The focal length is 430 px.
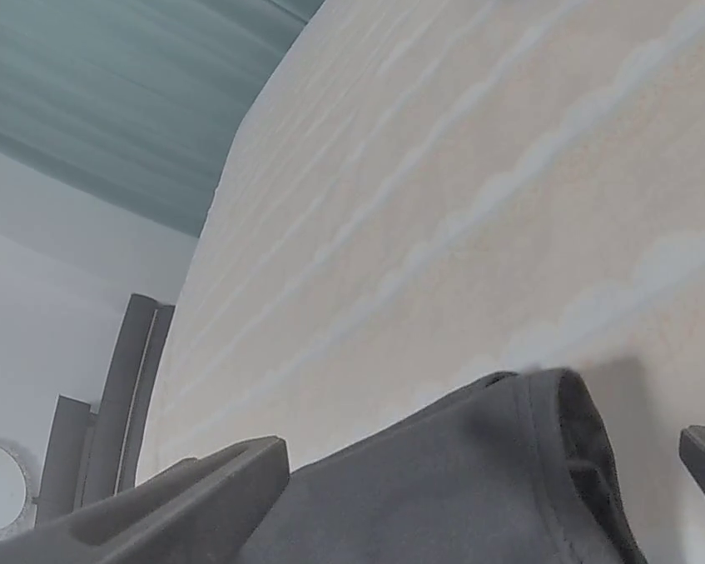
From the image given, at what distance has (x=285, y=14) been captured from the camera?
1.432 metres

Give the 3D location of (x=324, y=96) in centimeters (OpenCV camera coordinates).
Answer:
(-4.4, -23.7, 53.9)

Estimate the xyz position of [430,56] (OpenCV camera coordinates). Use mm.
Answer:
(52, -167, 292)

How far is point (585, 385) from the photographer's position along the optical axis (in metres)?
0.114

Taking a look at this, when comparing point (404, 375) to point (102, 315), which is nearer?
point (404, 375)

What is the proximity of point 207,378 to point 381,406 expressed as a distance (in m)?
0.411

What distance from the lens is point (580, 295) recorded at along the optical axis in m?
0.129

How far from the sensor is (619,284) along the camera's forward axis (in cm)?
11.7

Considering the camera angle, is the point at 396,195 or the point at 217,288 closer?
the point at 396,195

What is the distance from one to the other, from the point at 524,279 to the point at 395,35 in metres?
0.335

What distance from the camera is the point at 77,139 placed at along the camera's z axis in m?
2.063

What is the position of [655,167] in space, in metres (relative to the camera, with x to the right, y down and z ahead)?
(0.097, -0.036, 0.113)

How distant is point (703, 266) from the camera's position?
9.3cm

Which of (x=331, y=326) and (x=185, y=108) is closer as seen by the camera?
(x=331, y=326)

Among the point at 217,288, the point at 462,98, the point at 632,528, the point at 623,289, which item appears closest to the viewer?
the point at 632,528

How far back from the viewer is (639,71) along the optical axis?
0.413ft

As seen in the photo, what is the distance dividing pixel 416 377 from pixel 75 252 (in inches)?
104.06

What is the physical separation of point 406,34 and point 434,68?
4.35 inches

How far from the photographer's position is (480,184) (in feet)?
0.637

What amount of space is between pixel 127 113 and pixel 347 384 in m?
2.141

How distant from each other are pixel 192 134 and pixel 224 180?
1.028 metres

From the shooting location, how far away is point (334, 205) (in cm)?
35.6

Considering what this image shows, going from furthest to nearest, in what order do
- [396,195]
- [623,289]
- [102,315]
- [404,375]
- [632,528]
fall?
[102,315]
[396,195]
[404,375]
[623,289]
[632,528]
